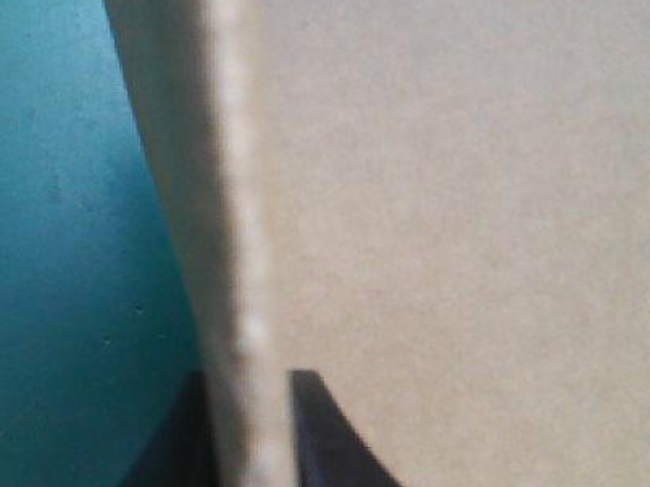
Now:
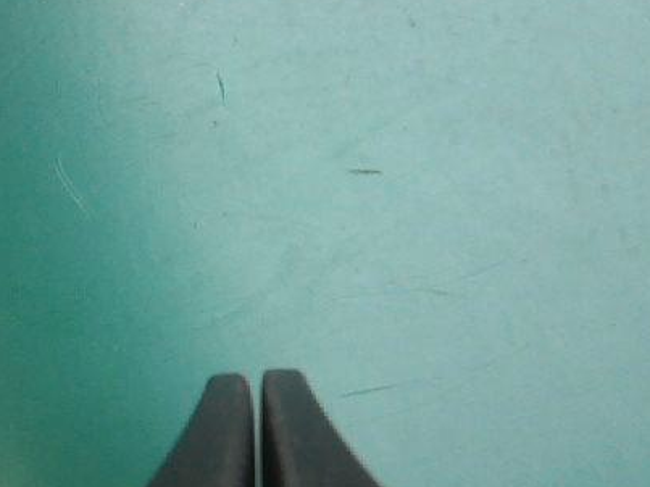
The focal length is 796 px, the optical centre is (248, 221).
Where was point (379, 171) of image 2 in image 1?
out of view
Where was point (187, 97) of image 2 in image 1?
out of view
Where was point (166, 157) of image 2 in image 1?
out of view
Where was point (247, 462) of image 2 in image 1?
on the gripper
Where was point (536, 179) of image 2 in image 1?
out of view
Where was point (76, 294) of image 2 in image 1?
out of view
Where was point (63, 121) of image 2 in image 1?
out of view
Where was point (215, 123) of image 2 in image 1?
out of view
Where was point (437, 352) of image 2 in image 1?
out of view
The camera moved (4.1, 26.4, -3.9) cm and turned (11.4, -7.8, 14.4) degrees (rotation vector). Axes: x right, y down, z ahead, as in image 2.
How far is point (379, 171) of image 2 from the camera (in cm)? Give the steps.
Match in image 1: out of view, so can't triangulate
Estimated depth ≈ 23.5 cm
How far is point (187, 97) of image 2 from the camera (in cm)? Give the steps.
Match in image 1: out of view, so can't triangulate
Estimated depth ≈ 24.2 cm
